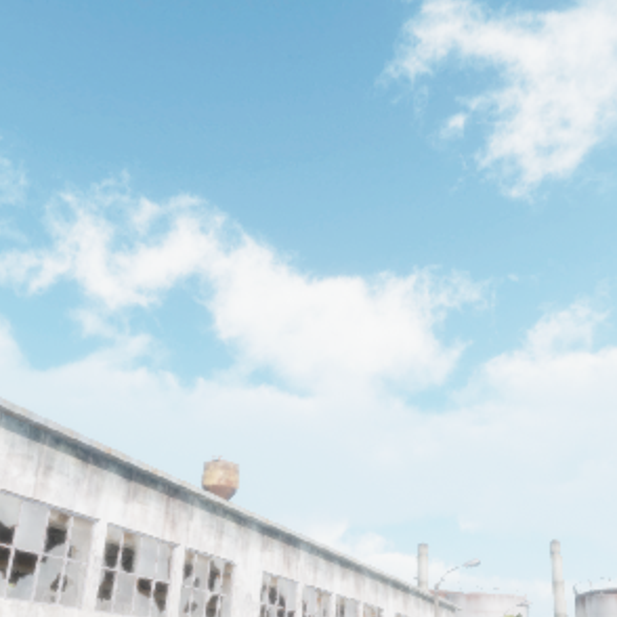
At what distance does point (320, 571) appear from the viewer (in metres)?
32.0

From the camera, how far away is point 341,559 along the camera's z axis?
34577 mm

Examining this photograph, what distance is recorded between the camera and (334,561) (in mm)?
33840

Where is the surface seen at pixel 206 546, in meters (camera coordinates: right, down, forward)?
(-3.82, 9.01, 23.73)

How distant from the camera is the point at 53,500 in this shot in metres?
17.7

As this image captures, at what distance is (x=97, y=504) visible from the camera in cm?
1921

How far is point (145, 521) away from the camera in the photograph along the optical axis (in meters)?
21.0

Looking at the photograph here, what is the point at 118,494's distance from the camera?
66.0 ft

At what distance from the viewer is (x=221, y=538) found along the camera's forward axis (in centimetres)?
2472

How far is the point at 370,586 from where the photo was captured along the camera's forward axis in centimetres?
3781
